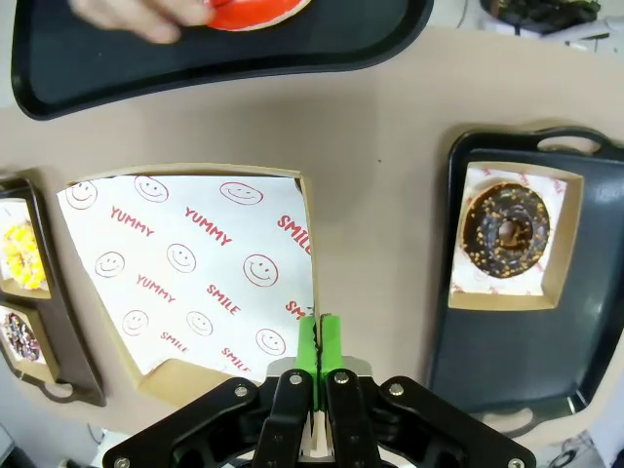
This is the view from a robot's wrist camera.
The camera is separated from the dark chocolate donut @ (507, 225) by 298 mm.
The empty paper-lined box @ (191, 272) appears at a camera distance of 170 mm.
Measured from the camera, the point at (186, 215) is 156 mm away.
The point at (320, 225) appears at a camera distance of 358 mm.
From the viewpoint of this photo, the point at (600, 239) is 322 mm away.
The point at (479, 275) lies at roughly 332 mm from the camera.
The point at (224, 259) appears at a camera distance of 162 mm.
